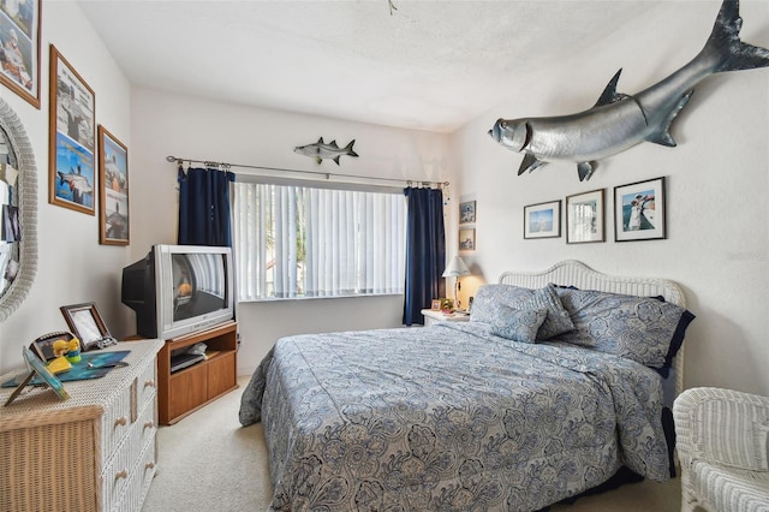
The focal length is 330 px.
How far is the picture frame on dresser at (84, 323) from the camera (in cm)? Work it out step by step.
Opposite edges: (74, 304), (100, 349)
Real size ~ 26.5 cm
Size in pixels = sqrt((100 - 74)**2 + (349 - 304)**2) = 52 px
Distance = focal length * real size / size in pixels = 330 * 26.5 / 52 = 168.2 cm
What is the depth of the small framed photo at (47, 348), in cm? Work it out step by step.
Opposite edges: (70, 332), (43, 362)
Real size ~ 16.6 cm
Size in pixels = sqrt((70 - 43)**2 + (362 - 332)**2) = 40 px
Distance = focal length * real size / size in pixels = 330 * 16.6 / 40 = 137.0 cm
